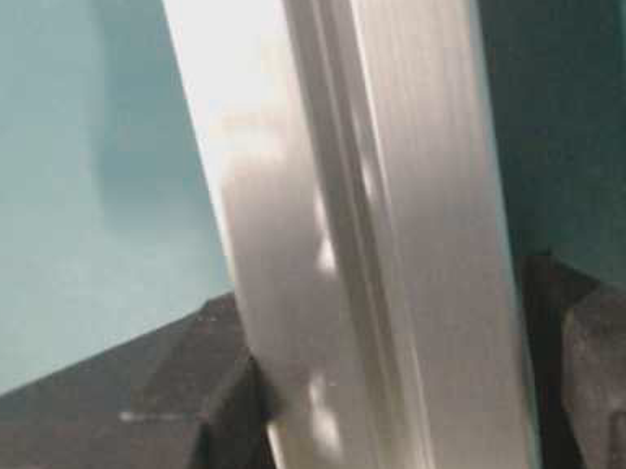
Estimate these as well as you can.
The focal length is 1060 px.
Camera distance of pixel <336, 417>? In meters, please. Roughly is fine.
0.11 m
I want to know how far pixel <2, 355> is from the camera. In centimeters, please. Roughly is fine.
19 cm
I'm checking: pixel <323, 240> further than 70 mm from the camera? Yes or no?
yes
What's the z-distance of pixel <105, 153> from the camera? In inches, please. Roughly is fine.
7 in
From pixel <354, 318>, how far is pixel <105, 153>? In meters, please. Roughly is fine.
0.07 m
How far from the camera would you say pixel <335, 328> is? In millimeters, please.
112 mm
